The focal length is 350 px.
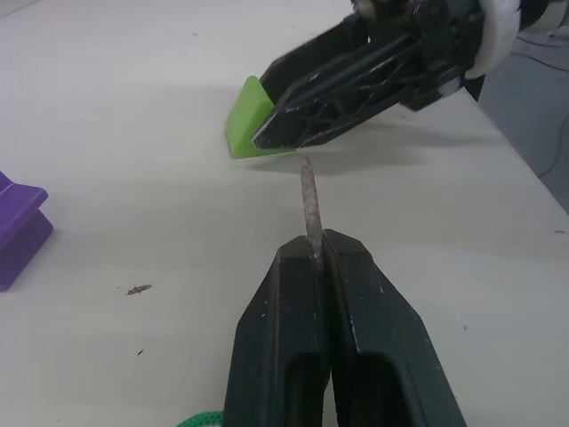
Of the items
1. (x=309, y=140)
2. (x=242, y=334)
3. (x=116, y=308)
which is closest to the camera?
(x=242, y=334)

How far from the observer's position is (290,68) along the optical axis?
17.0 centimetres

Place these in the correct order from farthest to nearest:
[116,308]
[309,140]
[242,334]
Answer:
[309,140]
[116,308]
[242,334]

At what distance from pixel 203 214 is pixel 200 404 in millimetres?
69

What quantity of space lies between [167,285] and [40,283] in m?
0.043

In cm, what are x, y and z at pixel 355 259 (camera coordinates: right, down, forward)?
(1.5, 1.0, 7.6)

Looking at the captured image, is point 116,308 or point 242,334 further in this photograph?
point 116,308

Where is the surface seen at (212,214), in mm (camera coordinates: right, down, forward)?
(-28, 1, 138)

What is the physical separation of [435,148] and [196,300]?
0.444 ft

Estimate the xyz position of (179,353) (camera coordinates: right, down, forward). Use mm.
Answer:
(-30, 40, 98)

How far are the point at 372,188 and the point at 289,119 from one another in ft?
0.148

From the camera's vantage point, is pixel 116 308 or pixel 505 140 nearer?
pixel 116 308

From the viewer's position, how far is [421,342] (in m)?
0.062

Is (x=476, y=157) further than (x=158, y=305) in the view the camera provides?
Yes

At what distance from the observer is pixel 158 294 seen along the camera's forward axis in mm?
113

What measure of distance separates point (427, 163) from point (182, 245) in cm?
11.6

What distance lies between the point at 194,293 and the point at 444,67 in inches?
4.73

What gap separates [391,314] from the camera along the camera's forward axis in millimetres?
65

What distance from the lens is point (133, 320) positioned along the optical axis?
0.106m

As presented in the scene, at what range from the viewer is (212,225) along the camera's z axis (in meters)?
0.134

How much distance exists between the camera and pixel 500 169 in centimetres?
16.4

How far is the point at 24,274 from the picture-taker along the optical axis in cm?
11.9

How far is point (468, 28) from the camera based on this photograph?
12.3 centimetres
